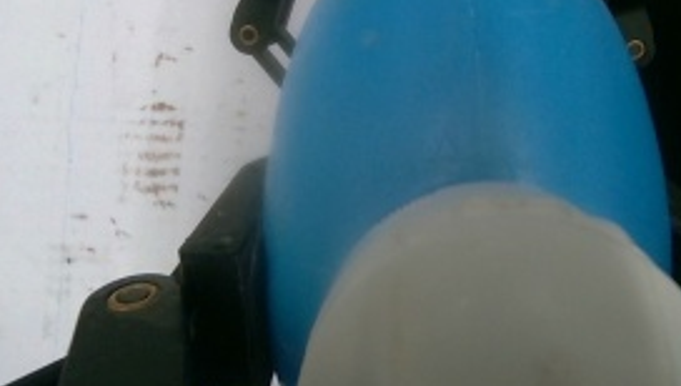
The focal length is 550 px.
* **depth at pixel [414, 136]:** 70mm
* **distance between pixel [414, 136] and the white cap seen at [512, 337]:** 28mm
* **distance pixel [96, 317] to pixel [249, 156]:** 314mm
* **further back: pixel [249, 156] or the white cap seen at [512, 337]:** pixel [249, 156]
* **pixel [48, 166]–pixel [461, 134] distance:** 392mm
